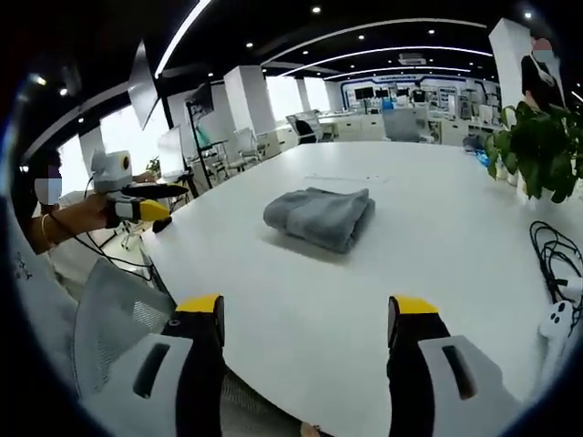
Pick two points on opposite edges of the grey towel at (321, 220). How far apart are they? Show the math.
True span ≈ 21.5 cm
Edge pixels: (264, 219), (367, 221)
Span in the image = √((367 − 264)² + (221 − 219)²) = 103 px
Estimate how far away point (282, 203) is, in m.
0.408
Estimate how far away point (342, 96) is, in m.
5.963
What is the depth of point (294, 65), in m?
4.693
